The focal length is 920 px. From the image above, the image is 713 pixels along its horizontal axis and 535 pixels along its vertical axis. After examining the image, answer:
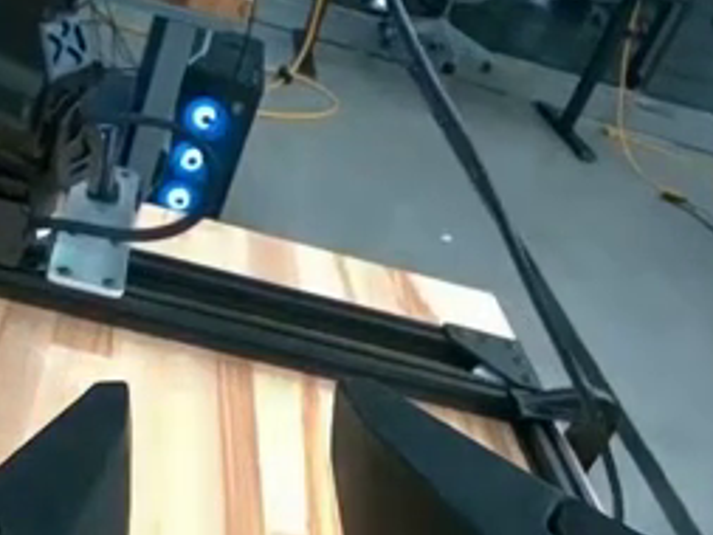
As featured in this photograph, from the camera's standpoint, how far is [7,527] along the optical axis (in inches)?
2.59

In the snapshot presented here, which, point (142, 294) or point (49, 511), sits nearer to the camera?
point (49, 511)

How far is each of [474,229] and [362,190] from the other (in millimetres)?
410

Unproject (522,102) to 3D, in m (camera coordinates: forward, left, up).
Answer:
(5.186, -0.848, 0.880)

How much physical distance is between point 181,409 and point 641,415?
7.343 ft

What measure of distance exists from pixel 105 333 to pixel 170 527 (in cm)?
16.3

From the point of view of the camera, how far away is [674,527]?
2.152 m

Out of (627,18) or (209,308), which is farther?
(627,18)

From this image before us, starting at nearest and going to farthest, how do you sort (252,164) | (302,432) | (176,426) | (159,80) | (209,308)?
(176,426) → (302,432) → (209,308) → (159,80) → (252,164)

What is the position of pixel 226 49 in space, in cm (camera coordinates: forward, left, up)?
(243.3, 35.0, 58.3)

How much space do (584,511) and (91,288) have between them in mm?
524

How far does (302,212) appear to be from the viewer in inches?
115.44

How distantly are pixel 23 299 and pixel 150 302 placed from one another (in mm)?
82

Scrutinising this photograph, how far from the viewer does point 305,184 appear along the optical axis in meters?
3.123

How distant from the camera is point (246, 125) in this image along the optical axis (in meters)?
2.372

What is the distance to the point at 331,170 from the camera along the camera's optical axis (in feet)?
10.935

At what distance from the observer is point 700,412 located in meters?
2.735

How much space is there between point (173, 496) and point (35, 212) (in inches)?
7.62

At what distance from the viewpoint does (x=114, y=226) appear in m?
0.585

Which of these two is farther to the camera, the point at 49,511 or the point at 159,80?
the point at 159,80

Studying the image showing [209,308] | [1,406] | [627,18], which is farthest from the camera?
[627,18]

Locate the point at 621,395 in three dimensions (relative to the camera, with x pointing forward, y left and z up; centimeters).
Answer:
(264.9, -68.7, -34.5)

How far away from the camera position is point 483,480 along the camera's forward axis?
8.2cm
